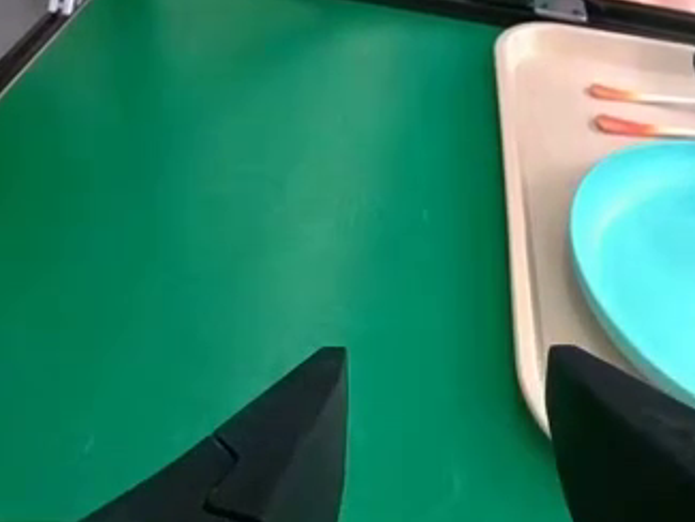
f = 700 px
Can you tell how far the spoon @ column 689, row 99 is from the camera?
590 mm.

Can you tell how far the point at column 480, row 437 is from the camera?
349 mm.

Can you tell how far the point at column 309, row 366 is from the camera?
94 mm.

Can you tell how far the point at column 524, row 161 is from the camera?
512 mm.

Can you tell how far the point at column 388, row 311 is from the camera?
402 mm.

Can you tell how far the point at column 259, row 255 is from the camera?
424 mm.

